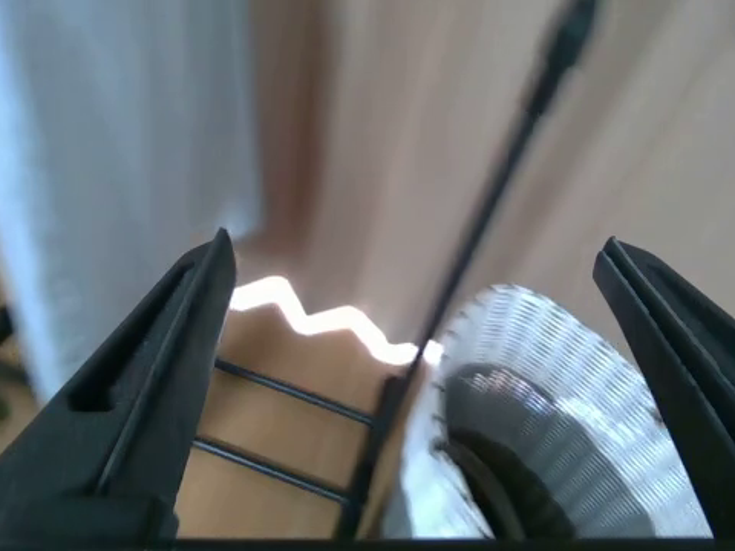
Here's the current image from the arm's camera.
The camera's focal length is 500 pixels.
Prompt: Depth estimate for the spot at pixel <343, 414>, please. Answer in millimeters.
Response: Its depth is about 947 mm.

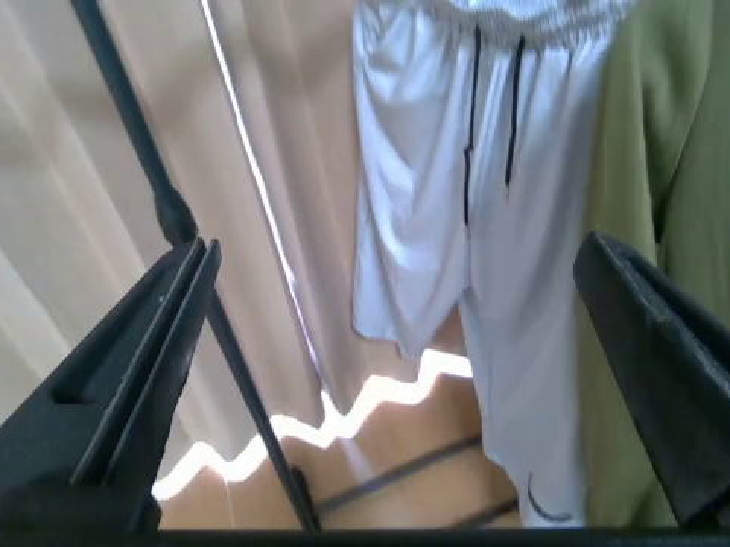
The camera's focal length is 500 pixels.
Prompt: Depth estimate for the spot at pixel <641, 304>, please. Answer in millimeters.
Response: Its depth is about 117 mm.

